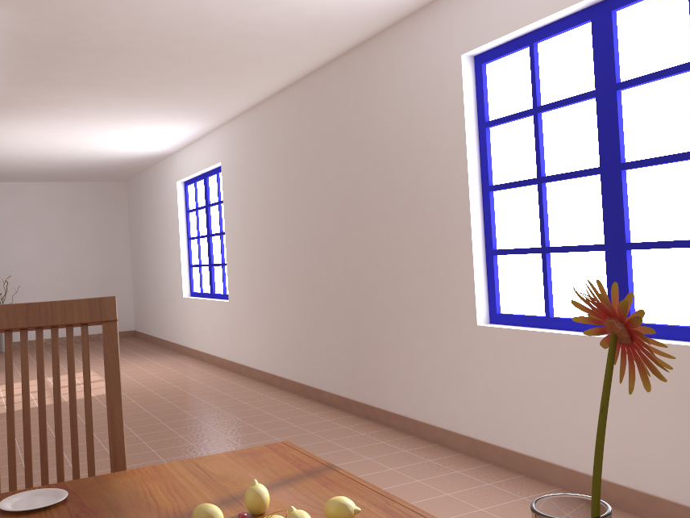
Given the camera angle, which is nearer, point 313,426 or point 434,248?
point 434,248

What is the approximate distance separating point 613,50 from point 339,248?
8.24 feet

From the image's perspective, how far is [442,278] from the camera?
405 centimetres

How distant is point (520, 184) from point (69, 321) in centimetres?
256

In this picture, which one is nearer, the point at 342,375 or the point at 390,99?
the point at 390,99

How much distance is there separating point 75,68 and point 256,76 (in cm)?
129

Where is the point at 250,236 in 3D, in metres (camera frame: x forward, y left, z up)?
(6.67, 0.89, 0.22)

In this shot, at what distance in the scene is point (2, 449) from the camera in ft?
14.9

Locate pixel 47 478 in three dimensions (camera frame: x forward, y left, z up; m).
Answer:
(1.49, 0.62, -0.46)

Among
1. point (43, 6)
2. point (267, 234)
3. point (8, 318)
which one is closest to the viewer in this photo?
point (8, 318)

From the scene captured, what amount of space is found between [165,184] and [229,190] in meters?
2.49

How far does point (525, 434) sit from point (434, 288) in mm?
978

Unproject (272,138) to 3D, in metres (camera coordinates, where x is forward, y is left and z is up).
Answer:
(6.09, 0.62, 1.03)

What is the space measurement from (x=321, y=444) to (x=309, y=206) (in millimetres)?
1966

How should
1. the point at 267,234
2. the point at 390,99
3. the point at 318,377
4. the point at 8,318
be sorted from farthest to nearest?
the point at 267,234
the point at 318,377
the point at 390,99
the point at 8,318

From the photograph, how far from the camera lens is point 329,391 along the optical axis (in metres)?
5.38

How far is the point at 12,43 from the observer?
13.8ft

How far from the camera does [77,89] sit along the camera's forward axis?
17.7 feet

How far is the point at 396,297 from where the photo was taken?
4.48 metres

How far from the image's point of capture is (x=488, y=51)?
372cm

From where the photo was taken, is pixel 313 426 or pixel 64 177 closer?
pixel 313 426

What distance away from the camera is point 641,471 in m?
2.93

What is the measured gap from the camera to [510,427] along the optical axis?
3613 millimetres
